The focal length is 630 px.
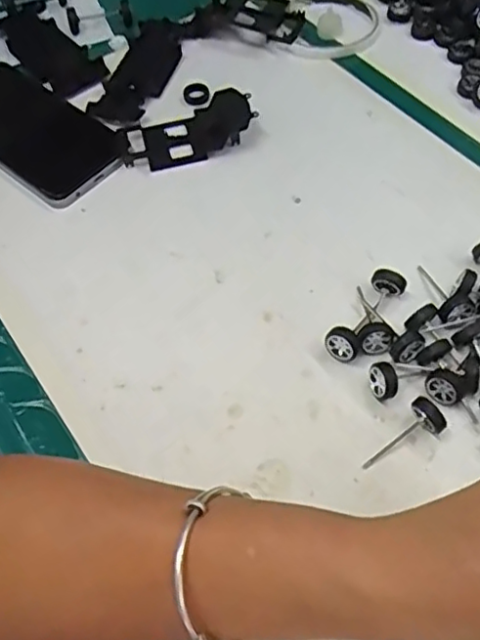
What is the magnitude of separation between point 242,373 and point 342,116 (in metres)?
0.223

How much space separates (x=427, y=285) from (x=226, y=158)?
168mm

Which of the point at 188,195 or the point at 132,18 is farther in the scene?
the point at 132,18

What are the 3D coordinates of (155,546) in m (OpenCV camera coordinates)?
(-0.032, 0.087, 0.241)

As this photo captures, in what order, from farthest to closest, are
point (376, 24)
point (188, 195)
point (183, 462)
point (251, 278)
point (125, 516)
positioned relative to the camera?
point (376, 24) > point (188, 195) > point (251, 278) > point (183, 462) > point (125, 516)

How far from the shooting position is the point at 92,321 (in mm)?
375

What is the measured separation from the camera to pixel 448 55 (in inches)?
19.87

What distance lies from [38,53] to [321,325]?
35.1 cm

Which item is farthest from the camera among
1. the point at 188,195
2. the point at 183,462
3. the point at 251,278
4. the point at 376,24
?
the point at 376,24

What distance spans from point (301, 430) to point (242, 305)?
0.289 feet

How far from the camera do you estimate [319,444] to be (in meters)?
0.333

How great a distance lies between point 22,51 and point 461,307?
1.348 ft

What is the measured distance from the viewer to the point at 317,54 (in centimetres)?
51.5

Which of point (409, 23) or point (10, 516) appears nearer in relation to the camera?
point (10, 516)

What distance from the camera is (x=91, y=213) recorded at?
435 millimetres

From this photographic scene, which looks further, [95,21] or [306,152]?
[95,21]

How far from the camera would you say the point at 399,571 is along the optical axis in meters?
0.206

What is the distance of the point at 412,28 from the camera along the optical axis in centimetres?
52.3

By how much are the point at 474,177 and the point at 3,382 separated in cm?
33.1

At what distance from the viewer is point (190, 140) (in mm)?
464

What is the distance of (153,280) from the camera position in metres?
0.395

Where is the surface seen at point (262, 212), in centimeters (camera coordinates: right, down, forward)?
(1.5, -7.1, 42.2)

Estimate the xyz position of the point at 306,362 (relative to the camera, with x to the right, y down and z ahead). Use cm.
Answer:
(3.8, 2.4, 35.9)
